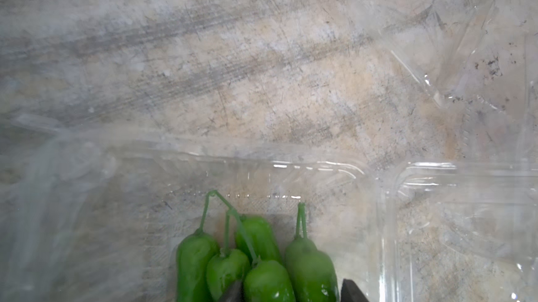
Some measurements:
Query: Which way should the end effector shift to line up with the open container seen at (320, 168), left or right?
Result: Right.
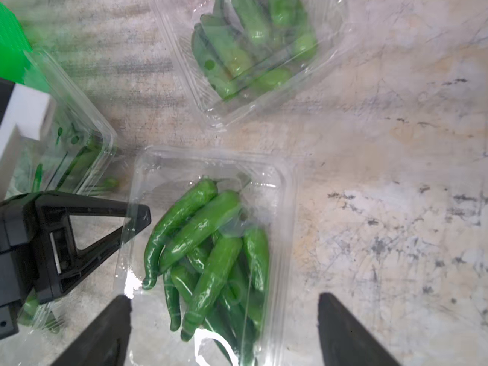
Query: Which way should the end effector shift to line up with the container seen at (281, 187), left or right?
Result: Right.
